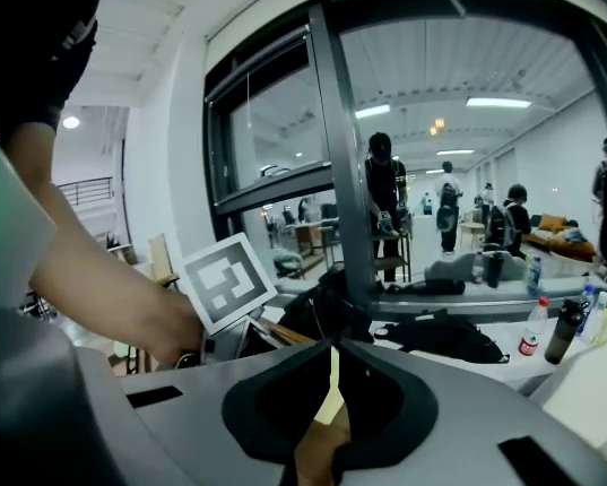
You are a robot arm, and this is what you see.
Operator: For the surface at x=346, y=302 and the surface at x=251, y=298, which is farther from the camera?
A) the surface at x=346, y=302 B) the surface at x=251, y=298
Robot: A
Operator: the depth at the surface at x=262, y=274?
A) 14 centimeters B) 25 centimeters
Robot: A
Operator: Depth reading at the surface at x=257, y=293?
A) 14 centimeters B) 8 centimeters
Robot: A
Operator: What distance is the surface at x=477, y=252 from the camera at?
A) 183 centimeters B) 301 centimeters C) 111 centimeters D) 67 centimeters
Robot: D
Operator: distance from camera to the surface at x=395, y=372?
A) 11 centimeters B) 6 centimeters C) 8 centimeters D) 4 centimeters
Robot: B
